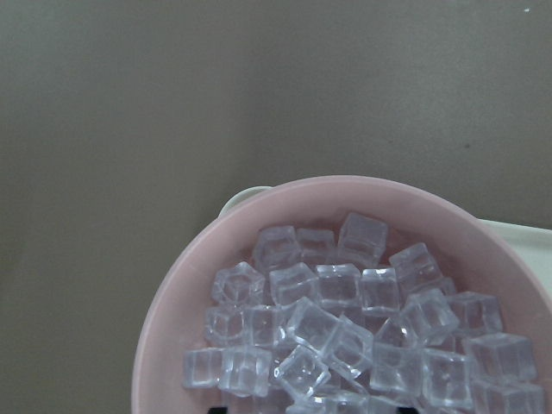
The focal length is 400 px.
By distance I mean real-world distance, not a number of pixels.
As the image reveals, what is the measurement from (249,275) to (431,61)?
220 millimetres

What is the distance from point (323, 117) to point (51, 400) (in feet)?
0.985

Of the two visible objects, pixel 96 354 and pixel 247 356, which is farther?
pixel 96 354

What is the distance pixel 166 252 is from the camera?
31.2 cm

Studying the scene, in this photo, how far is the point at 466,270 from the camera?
217 millimetres

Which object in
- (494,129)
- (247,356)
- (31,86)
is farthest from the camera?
(31,86)

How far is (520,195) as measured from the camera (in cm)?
28.2

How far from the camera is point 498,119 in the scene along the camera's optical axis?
295 mm

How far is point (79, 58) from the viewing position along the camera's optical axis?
1.188 ft

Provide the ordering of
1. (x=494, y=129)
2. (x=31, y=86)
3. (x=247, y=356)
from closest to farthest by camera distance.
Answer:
(x=247, y=356)
(x=494, y=129)
(x=31, y=86)

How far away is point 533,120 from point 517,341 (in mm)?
178

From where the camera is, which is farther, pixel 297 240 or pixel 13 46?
pixel 13 46

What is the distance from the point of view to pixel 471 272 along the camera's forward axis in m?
0.213

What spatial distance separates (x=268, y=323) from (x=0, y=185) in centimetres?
27.8

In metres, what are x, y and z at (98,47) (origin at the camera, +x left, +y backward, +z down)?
(0.162, -0.361, -0.143)

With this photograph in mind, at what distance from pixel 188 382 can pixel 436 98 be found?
263 millimetres

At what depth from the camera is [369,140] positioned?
0.307 meters

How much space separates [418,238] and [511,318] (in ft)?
0.196

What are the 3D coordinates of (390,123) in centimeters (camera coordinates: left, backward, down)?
(-8.7, -30.7, -6.3)

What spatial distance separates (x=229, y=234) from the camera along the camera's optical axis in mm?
219

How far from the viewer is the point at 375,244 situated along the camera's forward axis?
23.1 cm

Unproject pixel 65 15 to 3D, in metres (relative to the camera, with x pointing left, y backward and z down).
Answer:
(0.199, -0.375, -0.179)
